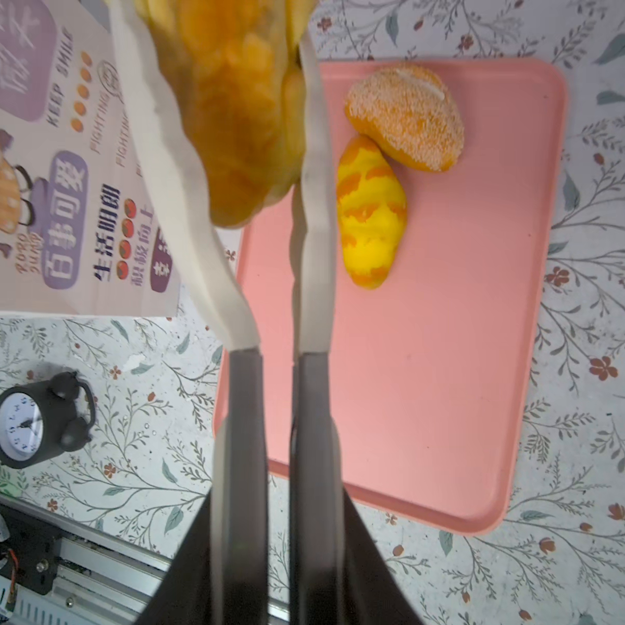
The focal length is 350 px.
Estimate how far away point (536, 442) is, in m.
0.29
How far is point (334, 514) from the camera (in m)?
0.07
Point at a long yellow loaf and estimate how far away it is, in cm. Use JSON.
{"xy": [371, 191], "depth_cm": 29.8}
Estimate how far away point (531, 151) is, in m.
0.30
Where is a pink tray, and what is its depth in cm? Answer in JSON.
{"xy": [433, 337], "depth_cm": 31.3}
